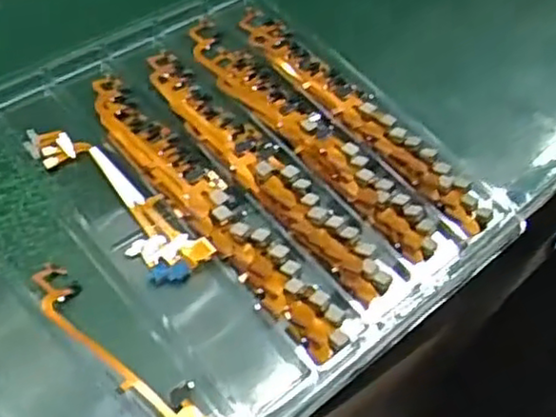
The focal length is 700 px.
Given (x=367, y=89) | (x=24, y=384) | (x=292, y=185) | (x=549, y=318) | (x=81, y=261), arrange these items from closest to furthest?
(x=24, y=384) < (x=81, y=261) < (x=292, y=185) < (x=367, y=89) < (x=549, y=318)

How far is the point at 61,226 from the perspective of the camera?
390mm

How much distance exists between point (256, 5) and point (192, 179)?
184mm

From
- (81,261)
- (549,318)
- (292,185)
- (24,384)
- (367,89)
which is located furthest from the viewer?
(549,318)

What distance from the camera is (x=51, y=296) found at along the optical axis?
35.2cm

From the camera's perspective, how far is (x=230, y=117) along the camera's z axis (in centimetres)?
45.8

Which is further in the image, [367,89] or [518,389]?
[518,389]

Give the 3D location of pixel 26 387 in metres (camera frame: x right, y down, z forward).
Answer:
(-0.119, 0.085, 0.331)

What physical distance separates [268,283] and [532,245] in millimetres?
700

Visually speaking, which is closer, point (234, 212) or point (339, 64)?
point (234, 212)

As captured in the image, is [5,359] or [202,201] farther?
[202,201]

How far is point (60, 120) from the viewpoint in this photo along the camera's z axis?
1.425ft

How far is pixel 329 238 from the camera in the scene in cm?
40.4

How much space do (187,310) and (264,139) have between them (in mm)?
128

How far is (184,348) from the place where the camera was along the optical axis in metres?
0.355

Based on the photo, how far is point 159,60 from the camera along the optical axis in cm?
47.6

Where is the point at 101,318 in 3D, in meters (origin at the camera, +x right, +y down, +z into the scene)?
(-0.091, 0.057, 0.362)

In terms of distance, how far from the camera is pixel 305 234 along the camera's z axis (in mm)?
399

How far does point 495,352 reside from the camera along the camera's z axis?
1.008 metres

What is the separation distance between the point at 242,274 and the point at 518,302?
2.213ft

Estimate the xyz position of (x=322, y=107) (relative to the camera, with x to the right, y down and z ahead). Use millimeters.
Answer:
(29, -67, 467)

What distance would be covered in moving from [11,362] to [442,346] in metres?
0.853

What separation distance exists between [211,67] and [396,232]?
0.573 ft
